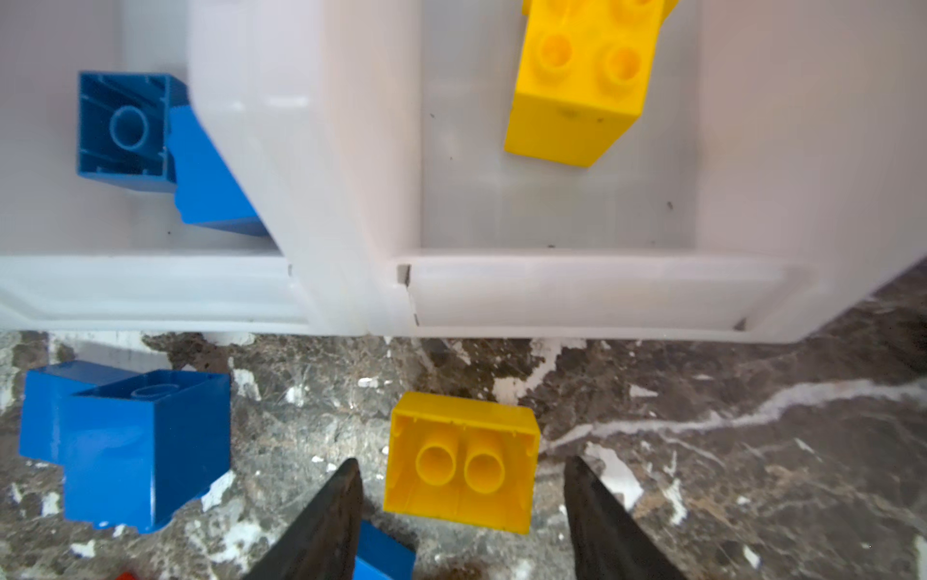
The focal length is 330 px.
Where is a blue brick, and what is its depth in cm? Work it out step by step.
Position in the image: (146, 427)
Edges: (145, 373), (147, 533)
Span in pixels = sqrt((147 - 145)**2 + (533 - 373)**2) = 160 px
Real span ~ 5.3 cm
Distance = focal length * real span / span in pixels = 330 * 5.3 / 160 = 10.9 cm
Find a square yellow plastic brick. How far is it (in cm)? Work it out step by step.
Position in the image: (461, 464)
Edges: (389, 451), (535, 472)
Span in pixels = sqrt((535 - 389)**2 + (472 - 451)**2) = 148 px
Real span ~ 4.7 cm
Distance = focal length * real span / span in pixels = 330 * 4.7 / 148 = 10.5 cm
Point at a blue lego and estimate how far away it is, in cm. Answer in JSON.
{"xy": [127, 101], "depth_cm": 11.1}
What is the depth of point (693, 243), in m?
0.116
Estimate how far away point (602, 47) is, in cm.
7.9
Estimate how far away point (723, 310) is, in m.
0.083
